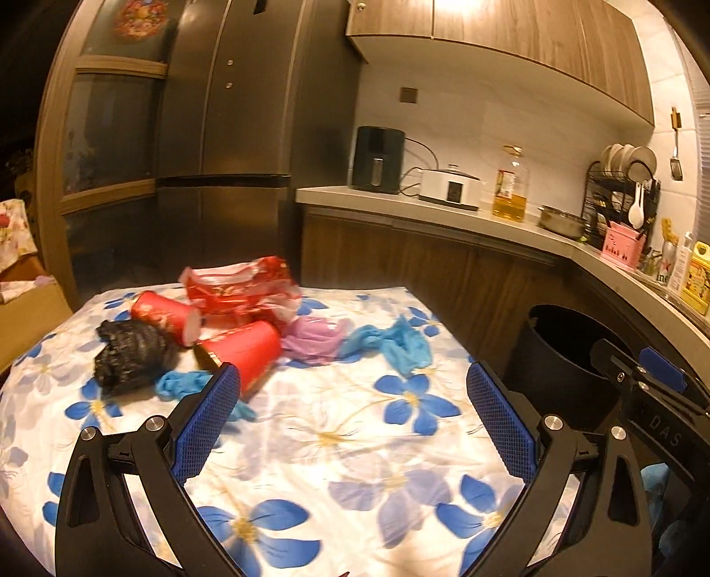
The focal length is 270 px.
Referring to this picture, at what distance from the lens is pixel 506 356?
0.938 meters

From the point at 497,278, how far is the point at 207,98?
49.19 inches

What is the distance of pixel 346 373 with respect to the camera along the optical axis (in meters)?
0.313

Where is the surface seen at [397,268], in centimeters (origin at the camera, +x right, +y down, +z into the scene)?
(15.4, -7.5, 93.3)

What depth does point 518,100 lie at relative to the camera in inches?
38.40

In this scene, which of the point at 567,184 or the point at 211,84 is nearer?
the point at 211,84

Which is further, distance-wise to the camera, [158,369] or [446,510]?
[158,369]

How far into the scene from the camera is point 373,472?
0.202m

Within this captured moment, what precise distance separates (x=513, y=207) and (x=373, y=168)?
63.6 cm

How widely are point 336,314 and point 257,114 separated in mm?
721

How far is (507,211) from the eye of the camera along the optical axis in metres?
1.033

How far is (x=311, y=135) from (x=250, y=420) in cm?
97.3

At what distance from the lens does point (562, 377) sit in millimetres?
258

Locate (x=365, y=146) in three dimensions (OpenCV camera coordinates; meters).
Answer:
(0.056, -0.631, 1.084)

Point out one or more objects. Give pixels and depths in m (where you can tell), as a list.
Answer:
- flowered cloth [337,448]: 0.221 m
- red wrapper [239,291]
- purple glove [310,339]: 0.325 m
- black crumpled bag [126,355]: 0.196 m
- cardboard box [26,306]

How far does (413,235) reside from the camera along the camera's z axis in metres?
0.876

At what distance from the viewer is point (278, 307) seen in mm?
314

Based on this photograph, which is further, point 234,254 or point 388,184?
point 388,184
